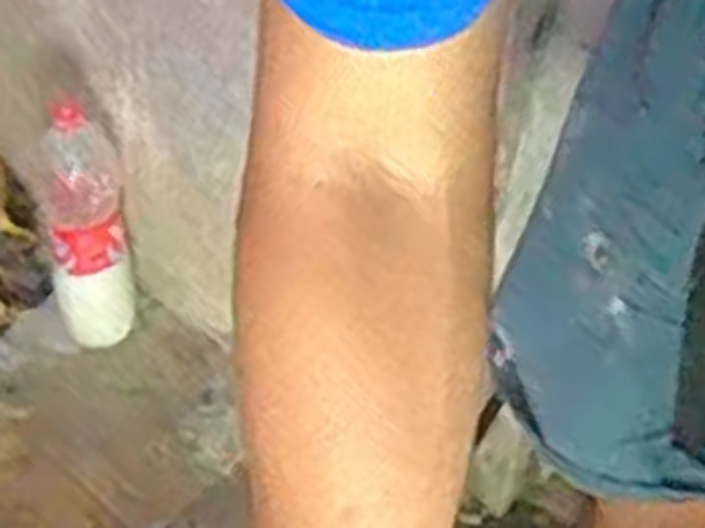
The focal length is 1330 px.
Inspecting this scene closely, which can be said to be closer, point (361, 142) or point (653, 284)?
point (361, 142)

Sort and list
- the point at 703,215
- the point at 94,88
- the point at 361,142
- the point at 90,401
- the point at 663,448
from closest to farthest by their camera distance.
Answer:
the point at 361,142
the point at 703,215
the point at 663,448
the point at 94,88
the point at 90,401

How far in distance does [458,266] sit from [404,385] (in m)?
0.043

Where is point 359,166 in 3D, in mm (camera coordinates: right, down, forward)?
(2, -30, 418)

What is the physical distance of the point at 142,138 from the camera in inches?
51.27

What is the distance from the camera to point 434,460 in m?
0.445

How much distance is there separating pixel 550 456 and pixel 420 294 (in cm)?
32.2

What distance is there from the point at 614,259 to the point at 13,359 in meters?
0.899

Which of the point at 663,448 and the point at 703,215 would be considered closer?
the point at 703,215

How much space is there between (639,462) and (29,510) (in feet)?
2.711

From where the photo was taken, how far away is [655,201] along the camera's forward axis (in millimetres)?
629

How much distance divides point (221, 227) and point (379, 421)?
3.064 ft

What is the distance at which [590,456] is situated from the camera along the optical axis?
717 mm

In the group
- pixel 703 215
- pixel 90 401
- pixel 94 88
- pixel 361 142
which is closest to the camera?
pixel 361 142

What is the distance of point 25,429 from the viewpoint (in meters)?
1.369

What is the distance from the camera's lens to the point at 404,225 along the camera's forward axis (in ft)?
1.393

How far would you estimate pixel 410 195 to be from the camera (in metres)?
0.421

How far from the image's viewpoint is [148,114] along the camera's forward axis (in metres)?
1.302

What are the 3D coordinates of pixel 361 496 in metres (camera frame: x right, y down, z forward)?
(0.003, 0.077, 0.441)

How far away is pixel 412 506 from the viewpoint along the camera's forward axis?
1.459 feet

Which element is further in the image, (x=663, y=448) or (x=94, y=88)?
(x=94, y=88)

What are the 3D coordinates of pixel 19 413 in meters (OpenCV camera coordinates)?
(-0.349, 0.157, 1.376)

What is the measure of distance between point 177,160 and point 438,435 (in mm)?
945
